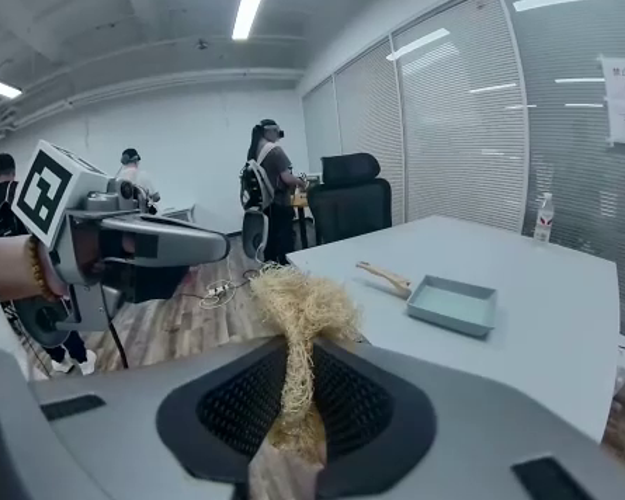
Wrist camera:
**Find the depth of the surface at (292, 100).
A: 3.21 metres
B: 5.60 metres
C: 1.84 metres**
A

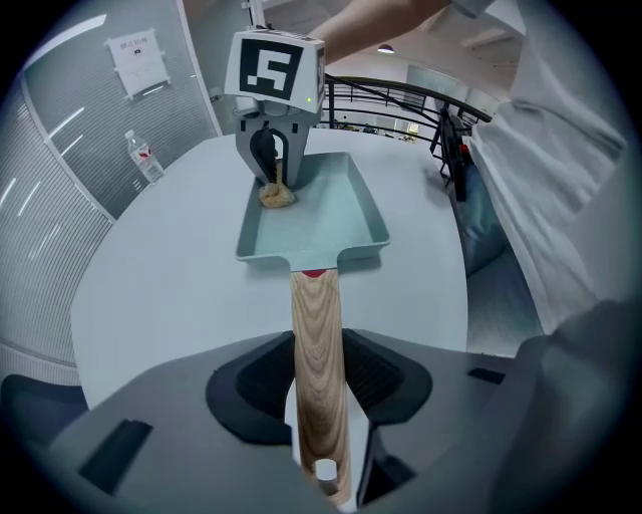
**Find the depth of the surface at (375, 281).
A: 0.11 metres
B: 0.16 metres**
B

